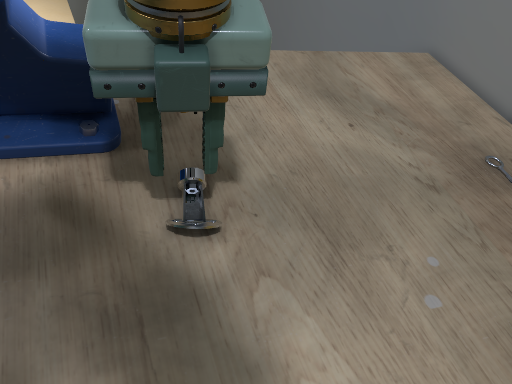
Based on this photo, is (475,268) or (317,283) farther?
(475,268)

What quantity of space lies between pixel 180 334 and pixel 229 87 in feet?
0.56

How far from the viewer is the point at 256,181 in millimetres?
462

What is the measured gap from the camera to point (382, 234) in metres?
0.44

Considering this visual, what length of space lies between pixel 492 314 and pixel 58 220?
1.196 ft

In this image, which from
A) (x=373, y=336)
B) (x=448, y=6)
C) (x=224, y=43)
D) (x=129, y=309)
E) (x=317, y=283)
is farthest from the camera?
(x=448, y=6)

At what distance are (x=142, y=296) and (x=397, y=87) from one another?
1.597 ft

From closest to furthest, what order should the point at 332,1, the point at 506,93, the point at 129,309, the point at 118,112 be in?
the point at 129,309 → the point at 118,112 → the point at 506,93 → the point at 332,1

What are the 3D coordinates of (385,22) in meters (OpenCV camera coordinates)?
(0.242, -0.317, 0.887)

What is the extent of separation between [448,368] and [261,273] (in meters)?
0.15

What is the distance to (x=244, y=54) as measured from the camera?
29.2 cm

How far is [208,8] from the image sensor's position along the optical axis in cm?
26.4

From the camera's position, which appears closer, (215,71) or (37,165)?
(215,71)

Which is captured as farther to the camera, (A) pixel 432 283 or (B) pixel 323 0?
(B) pixel 323 0

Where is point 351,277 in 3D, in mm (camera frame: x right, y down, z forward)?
(80, 71, 395)

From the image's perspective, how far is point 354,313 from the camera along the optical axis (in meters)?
0.37

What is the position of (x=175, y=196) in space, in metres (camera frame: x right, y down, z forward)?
(-0.072, 0.004, 0.426)

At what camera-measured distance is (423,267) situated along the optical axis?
420 mm

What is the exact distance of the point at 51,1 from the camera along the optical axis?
1.51 metres

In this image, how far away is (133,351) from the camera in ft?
1.02

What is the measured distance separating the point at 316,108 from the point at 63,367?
0.41 m

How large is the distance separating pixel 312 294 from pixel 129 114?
0.901 feet

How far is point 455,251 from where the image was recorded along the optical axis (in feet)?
1.45
